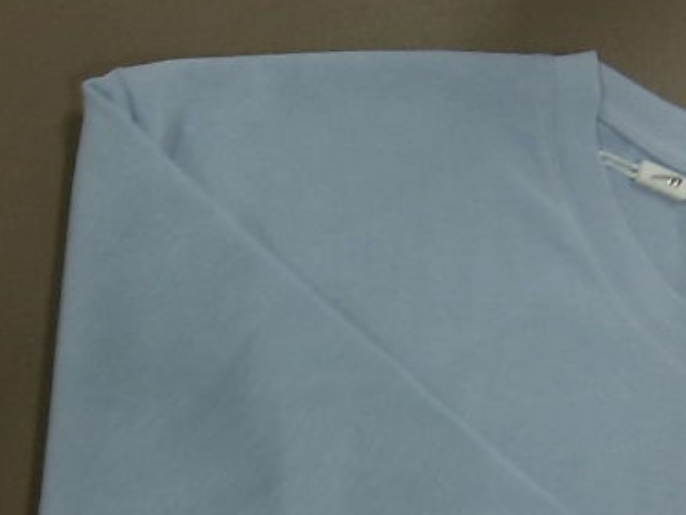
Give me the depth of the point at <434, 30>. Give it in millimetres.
293mm
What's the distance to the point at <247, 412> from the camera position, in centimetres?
23.3cm
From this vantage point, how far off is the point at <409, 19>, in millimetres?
291mm
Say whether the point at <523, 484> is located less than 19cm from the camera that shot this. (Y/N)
N
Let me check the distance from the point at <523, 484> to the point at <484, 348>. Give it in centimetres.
4.1cm
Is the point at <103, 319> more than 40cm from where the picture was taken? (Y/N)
N
